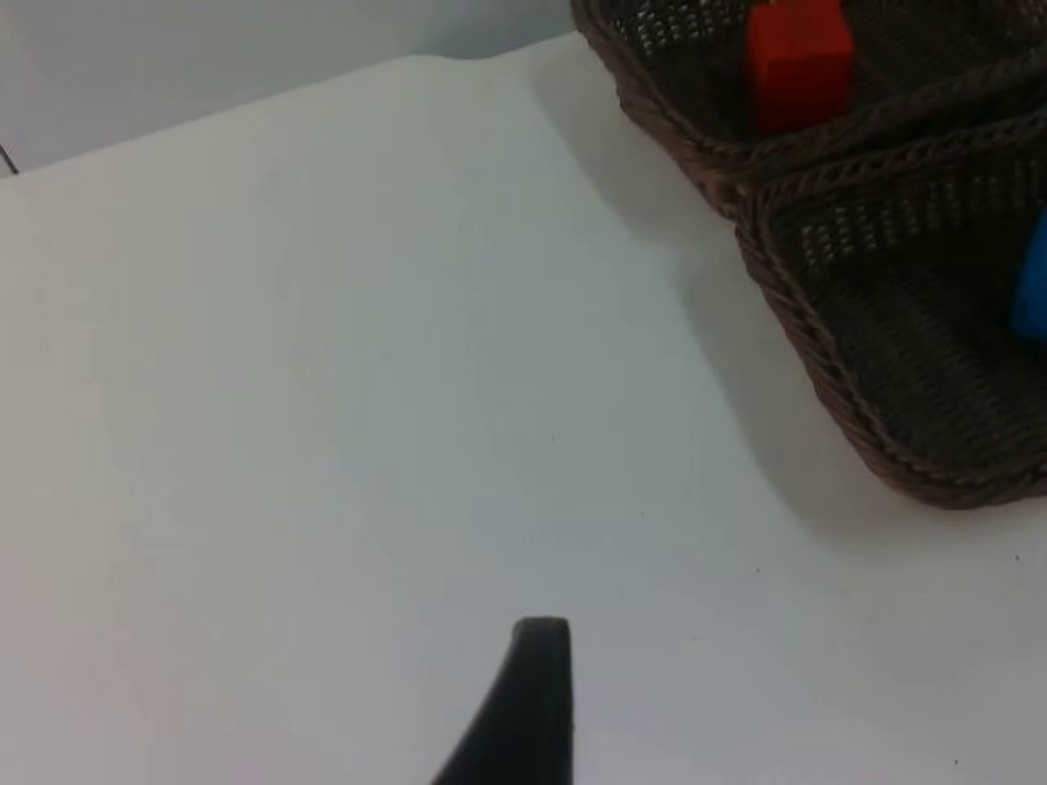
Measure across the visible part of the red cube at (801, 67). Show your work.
Actual size ≈ 5.5 cm
Edge pixels: (748, 67), (853, 67)
Size in pixels = 853 - 748 = 105 px
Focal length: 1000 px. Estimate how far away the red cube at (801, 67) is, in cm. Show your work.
Depth = focal length · actual size / size in pixels = 1000 · 5.5 / 105 = 52.4 cm
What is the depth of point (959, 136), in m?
0.502
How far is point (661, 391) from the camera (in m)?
0.508
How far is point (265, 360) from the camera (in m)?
0.543
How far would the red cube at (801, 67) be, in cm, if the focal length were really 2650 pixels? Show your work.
Depth = focal length · actual size / size in pixels = 2650 · 5.5 / 105 = 138.8 cm
